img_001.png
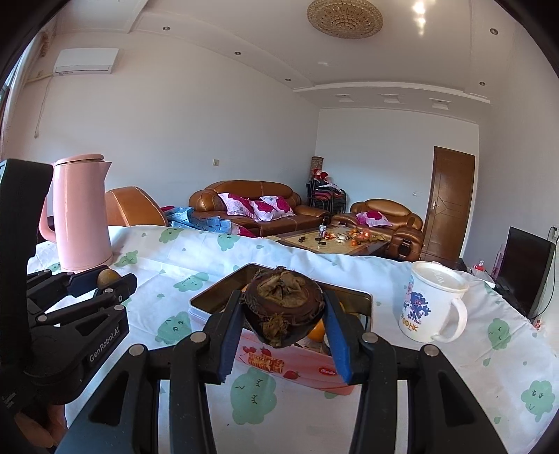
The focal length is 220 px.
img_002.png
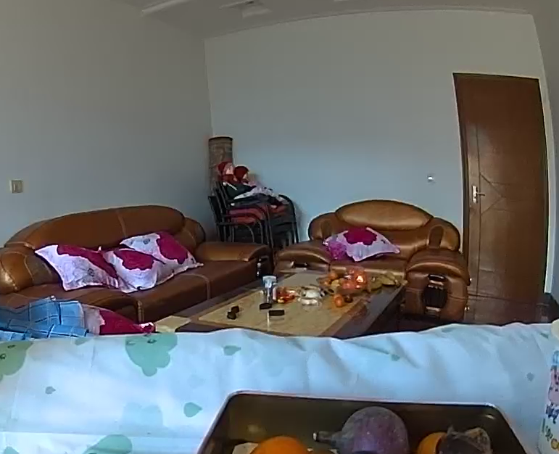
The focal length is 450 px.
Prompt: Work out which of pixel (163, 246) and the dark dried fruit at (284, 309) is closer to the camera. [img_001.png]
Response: The dark dried fruit at (284, 309) sits closer.

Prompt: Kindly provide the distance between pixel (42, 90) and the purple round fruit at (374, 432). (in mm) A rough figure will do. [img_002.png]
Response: Around 3272 mm, point to point.

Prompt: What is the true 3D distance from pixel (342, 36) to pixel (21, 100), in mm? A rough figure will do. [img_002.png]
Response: About 3113 mm apart.

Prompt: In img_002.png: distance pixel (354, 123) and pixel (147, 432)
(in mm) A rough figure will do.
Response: Roughly 4306 mm.

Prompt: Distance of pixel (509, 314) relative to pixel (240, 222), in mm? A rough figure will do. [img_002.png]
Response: That's roughly 2633 mm.

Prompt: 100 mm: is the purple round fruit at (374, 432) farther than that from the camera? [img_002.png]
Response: Yep

